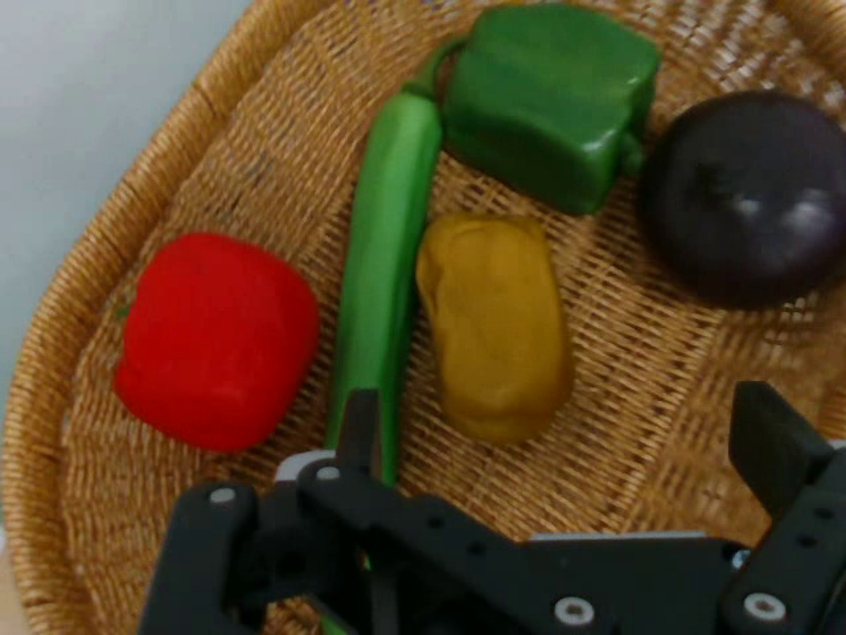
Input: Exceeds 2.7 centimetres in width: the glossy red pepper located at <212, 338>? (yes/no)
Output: Yes.
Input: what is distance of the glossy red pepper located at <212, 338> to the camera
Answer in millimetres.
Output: Somewhere near 271 millimetres.
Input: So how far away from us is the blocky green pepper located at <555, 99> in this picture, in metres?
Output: It's about 0.304 metres away.
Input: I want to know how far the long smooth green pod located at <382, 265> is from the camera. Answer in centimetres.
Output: It's roughly 31.6 centimetres from the lens.
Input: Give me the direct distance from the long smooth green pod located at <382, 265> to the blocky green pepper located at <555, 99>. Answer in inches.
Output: About 3.6 inches.
